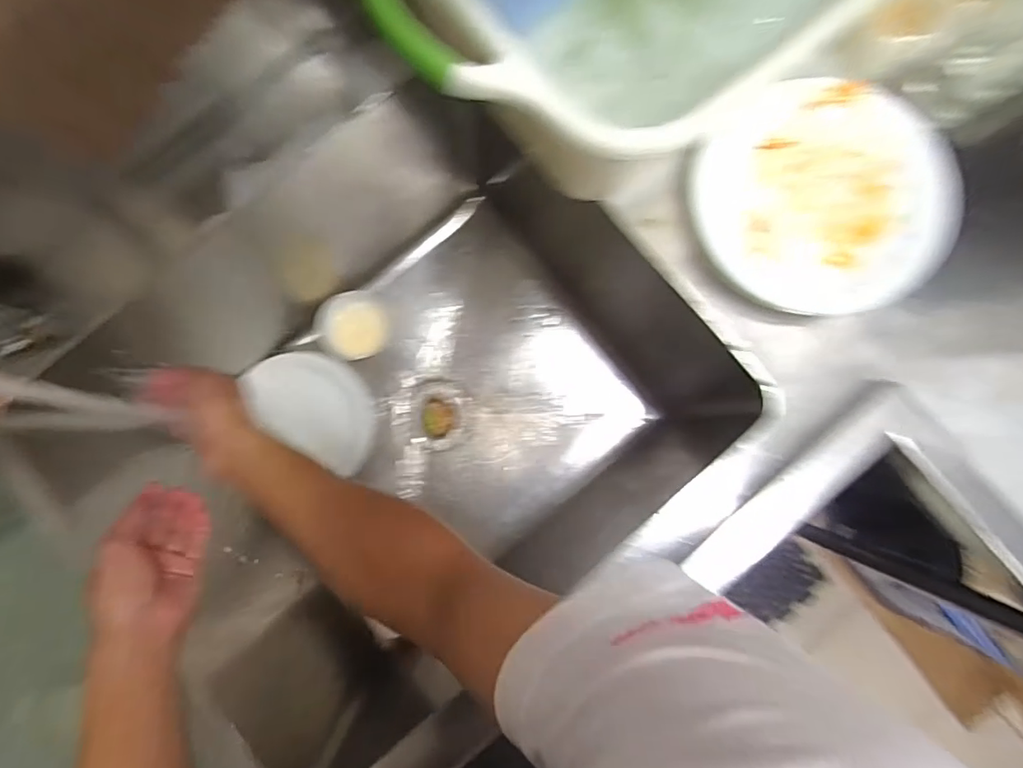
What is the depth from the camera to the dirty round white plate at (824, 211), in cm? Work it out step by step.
Edge pixels: (684, 196), (964, 196)
Actual size parallel to the image plane ≈ 26.9 cm
Size in the image = 964 - 684 = 280 px
Focal length ≈ 530 px
Depth = focal length · actual size / size in the image = 530 · 26.9 / 280 = 50.9 cm
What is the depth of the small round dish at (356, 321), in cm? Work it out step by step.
Edge pixels: (314, 325), (390, 325)
Actual size parallel to the image plane ≈ 12.5 cm
Size in the image = 390 - 314 = 76 px
Depth = focal length · actual size / size in the image = 530 · 12.5 / 76 = 87.2 cm
